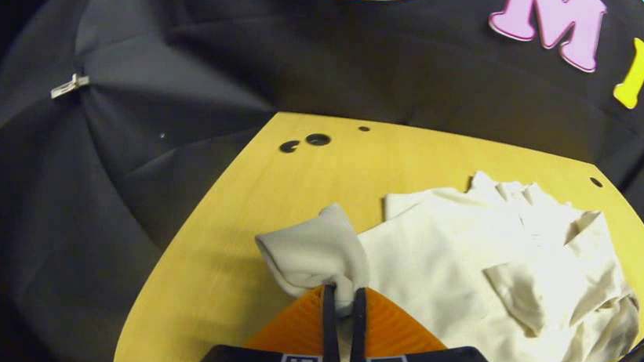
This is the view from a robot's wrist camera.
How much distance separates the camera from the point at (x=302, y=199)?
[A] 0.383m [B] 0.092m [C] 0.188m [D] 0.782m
[A]
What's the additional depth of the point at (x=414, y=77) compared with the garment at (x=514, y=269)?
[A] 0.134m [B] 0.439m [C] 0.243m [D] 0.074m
[C]
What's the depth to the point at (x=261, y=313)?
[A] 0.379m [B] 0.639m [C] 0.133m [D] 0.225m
[D]
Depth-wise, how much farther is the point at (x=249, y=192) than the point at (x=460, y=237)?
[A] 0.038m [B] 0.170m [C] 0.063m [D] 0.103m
[D]
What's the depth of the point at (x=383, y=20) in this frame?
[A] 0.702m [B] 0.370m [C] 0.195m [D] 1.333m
[B]
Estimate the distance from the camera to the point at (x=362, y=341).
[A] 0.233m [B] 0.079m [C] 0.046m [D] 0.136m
[B]
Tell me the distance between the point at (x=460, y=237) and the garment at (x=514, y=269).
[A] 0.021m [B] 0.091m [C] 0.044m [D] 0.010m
[B]
